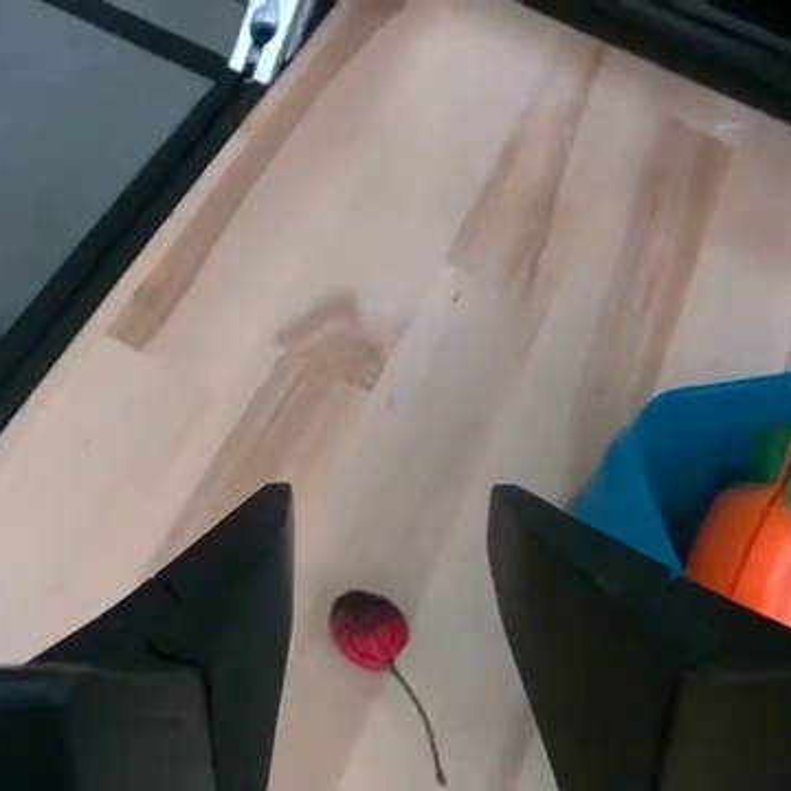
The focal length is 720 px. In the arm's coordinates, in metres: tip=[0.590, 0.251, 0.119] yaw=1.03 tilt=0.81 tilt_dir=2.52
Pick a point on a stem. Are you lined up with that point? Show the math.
Stem: at (407, 686)
Spot straight below the gripper: (349, 614)
Gap right in the picture ≈ 0.019 m
Gap up in the picture ≈ -0.018 m
Picture right, in the arm's axes = (cos(yaw), sin(yaw)) = (cos(1.03), sin(1.03)) = (0.515, 0.857)
Picture up, in the arm's axes = (-sin(yaw), cos(yaw)) = (-0.857, 0.515)
Move = gap right × picture right + gap up × picture up = 0.019 × (0.515, 0.857) + (-0.018) × (-0.857, 0.515) = (0.025, 0.007) m
Goal = tip + move = (0.590, 0.251) + (0.025, 0.007) = (0.615, 0.258) m
Distance to move = √(0.025² + 0.007²) = 0.026 m
Lined up (within 0.02 m)? 0.026 ≥ 0.02, so no
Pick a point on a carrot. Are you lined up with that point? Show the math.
Carrot: at (770, 539)
Spot straight below the gripper: (349, 614)
Gap right in the picture ≈ 0.114 m
Gap up in the picture ≈ 0.017 m
Picture right, in the arm's axes = (cos(yaw), sin(yaw)) = (cos(1.03), sin(1.03)) = (0.515, 0.857)
Picture up, in the arm's axes = (-sin(yaw), cos(yaw)) = (-0.857, 0.515)
Move = gap right × picture right + gap up × picture up = 0.114 × (0.515, 0.857) + 0.017 × (-0.857, 0.515) = (0.044, 0.106) m
Goal = tip + move = (0.590, 0.251) + (0.044, 0.106) = (0.634, 0.357) m
Distance to move = √(0.044² + 0.106²) = 0.115 m
Lined up (within 0.02 m)? 0.115 ≥ 0.02, so no
